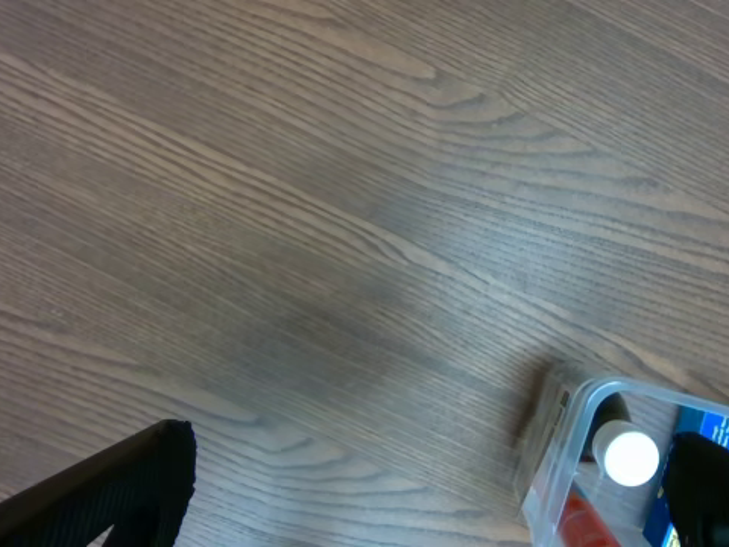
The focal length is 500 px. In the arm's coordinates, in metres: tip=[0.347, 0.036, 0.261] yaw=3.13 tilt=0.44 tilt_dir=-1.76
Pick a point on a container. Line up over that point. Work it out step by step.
Container: at (556, 439)
Spot straight below the gripper: (397, 313)
Offset right in the picture ≈ 0.093 m
Offset up in the picture ≈ -0.066 m
Picture right, in the arm's axes = (cos(yaw), sin(yaw)) = (cos(3.13), sin(3.13)) = (-1.000, 0.012)
Picture up, in the arm's axes = (-sin(yaw), cos(yaw)) = (-0.012, -1.000)
Move = offset right · picture right + offset up · picture up = 0.093 · (-1.000, 0.012) + (-0.066) · (-0.012, -1.000) = (-0.092, 0.067) m
New position = tip + move = (0.347, 0.036) + (-0.092, 0.067) = (0.255, 0.103) m
Distance to move = √((-0.092)² + 0.067²) = 0.114 m
Lined up before moving (within 0.02 m)? 0.114 ≥ 0.02, so no
